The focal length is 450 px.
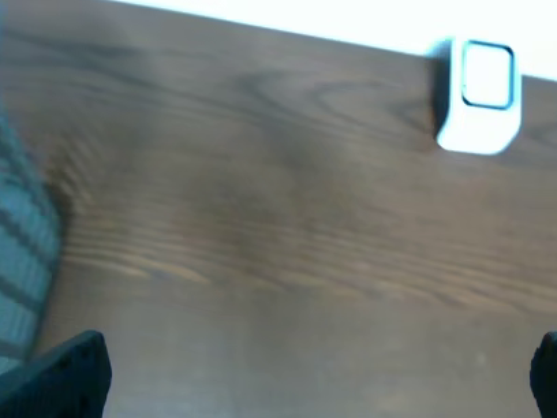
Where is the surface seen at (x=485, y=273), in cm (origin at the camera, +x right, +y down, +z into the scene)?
(23.6, 7.4, 48.8)

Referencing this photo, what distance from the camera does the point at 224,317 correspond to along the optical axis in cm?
44.3

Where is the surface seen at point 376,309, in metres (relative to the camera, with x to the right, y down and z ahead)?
(0.103, 0.105, 0.460)

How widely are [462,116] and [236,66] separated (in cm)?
28.1

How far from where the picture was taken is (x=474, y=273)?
1.597 feet

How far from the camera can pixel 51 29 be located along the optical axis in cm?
55.2

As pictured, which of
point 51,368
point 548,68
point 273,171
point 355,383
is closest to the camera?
point 51,368

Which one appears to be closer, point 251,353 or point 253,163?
point 251,353

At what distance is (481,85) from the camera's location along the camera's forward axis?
499mm

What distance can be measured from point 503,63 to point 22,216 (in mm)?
515

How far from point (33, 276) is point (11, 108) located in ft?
0.760

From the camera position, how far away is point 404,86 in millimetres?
578

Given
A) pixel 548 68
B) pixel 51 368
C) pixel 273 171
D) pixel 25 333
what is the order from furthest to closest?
1. pixel 548 68
2. pixel 273 171
3. pixel 25 333
4. pixel 51 368

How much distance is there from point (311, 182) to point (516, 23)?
13.07 inches

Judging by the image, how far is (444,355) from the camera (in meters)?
0.449

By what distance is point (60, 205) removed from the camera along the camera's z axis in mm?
470

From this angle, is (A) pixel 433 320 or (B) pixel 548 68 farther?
(B) pixel 548 68

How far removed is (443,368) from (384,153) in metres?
0.251

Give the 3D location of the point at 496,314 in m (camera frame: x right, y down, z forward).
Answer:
(0.240, 0.117, 0.471)

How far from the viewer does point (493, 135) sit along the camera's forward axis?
50.7 centimetres

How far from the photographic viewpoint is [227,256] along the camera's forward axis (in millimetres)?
467

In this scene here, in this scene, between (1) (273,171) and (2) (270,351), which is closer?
(2) (270,351)

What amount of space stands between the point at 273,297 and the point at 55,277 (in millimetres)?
209
